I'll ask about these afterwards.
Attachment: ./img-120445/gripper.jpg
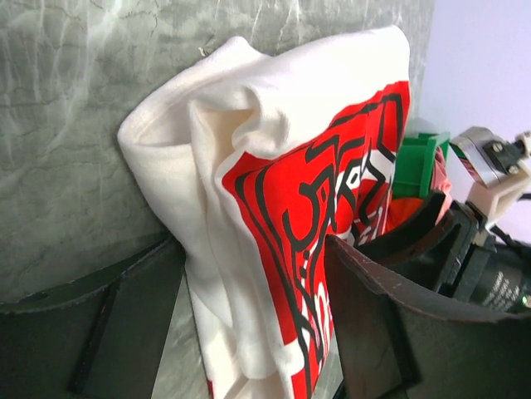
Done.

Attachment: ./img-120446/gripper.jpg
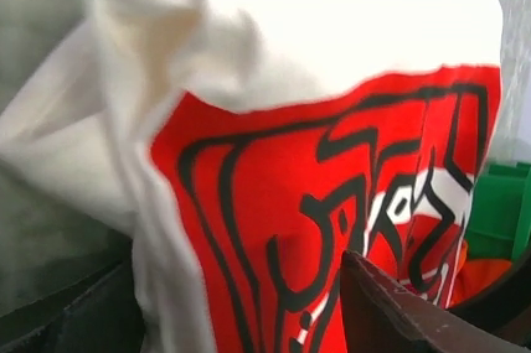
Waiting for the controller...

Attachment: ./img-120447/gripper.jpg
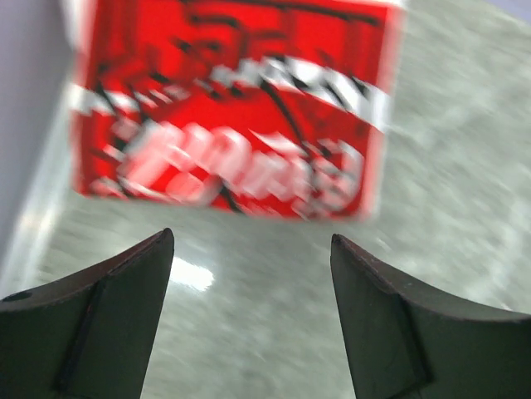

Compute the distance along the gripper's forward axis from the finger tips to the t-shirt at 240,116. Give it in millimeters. 159
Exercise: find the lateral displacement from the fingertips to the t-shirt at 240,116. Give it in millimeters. left by 17
